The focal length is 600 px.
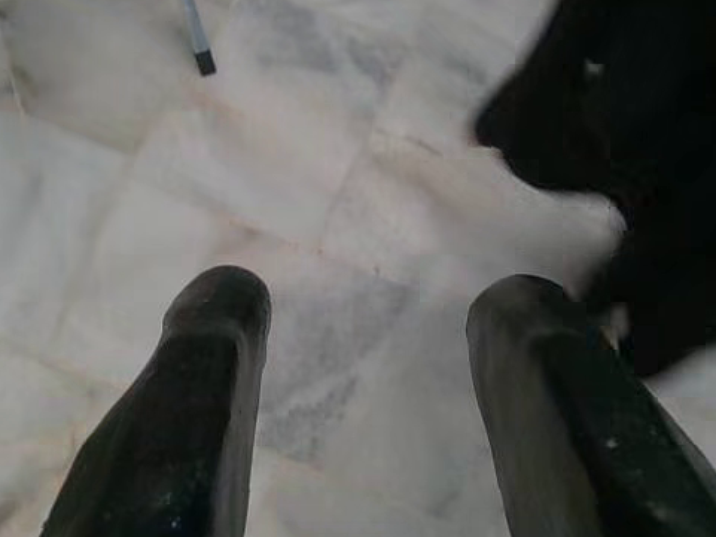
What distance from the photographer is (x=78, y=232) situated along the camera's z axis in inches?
29.04

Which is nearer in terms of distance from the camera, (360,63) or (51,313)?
(51,313)

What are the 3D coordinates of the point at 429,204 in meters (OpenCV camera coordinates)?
(0.093, -0.083, 0.793)

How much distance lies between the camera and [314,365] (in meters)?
0.709

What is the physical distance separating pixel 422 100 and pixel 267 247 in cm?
30.8

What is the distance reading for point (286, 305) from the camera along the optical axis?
728 millimetres

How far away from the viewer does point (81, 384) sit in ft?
2.220

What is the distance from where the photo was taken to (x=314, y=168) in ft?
2.601

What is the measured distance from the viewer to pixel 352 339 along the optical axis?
72.3cm

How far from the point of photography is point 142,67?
826mm

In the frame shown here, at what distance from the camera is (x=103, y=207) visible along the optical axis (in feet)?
2.465

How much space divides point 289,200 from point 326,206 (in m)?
0.049

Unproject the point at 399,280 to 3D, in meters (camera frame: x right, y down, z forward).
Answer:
(0.052, 0.016, 0.753)

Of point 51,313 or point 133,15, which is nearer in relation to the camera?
point 51,313

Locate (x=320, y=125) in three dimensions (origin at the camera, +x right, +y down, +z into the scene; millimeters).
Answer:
(-51, -194, 816)

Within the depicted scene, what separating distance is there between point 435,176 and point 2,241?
0.565 meters

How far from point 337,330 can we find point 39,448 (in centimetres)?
36.9

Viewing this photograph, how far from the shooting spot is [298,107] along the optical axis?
822 mm

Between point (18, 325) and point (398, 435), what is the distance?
47.3 cm

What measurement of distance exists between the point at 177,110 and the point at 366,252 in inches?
12.84
